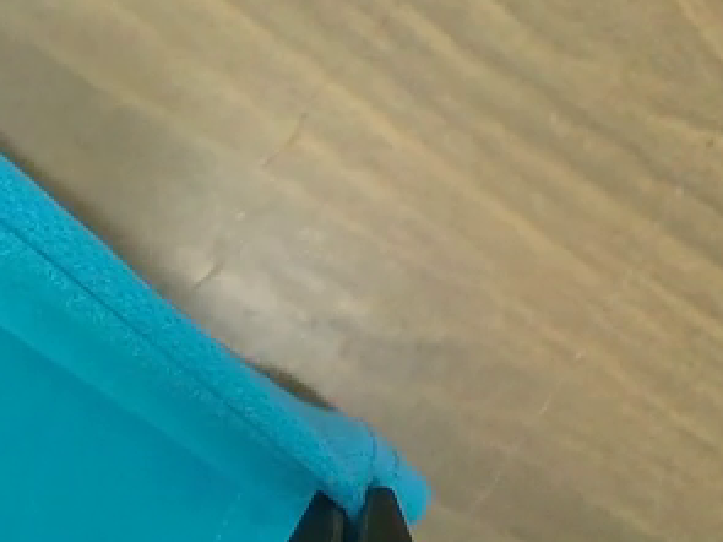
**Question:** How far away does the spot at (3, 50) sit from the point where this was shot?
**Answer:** 6.5 inches, roughly.

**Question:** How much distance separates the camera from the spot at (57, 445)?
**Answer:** Maybe 6.4 inches.

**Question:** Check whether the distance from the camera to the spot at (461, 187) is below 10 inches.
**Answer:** yes

